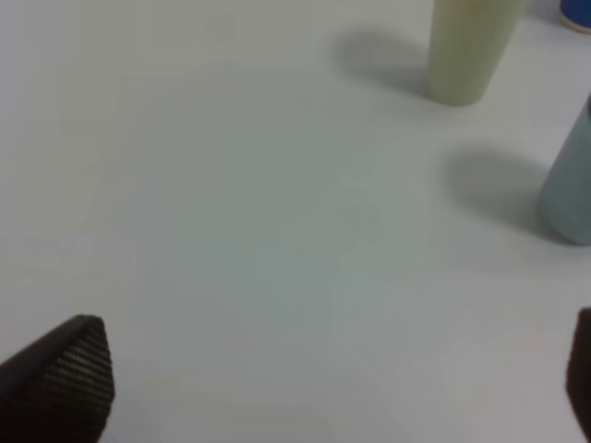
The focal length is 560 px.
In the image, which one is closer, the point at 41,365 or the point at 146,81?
the point at 41,365

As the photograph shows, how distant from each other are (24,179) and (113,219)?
7.7cm

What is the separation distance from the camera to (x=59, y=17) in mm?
510

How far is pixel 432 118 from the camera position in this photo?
0.43m

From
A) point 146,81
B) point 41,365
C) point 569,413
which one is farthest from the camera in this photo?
point 146,81

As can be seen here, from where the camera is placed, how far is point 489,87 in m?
0.45

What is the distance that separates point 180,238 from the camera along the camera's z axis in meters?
0.37

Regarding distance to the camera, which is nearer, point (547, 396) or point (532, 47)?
point (547, 396)

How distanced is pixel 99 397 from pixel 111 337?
0.22 meters

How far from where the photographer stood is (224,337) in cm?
32.8

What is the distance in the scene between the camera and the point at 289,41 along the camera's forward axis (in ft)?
1.60

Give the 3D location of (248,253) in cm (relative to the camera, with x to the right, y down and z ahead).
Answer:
(-3.4, 1.8, 36.4)

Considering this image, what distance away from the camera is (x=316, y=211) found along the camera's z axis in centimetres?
38.4

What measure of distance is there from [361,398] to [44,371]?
231 mm

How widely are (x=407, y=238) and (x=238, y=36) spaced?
246mm

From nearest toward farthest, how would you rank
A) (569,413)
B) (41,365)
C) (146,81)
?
1. (41,365)
2. (569,413)
3. (146,81)

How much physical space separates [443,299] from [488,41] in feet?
0.57

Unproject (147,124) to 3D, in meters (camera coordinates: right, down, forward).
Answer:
(-0.118, -0.077, 0.432)

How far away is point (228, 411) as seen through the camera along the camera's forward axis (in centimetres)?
30.2

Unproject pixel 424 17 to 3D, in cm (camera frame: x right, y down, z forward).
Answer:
(11.1, -18.7, 50.7)

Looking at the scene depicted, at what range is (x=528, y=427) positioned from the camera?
298mm

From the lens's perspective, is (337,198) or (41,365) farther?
(337,198)

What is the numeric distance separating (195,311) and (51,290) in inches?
3.55
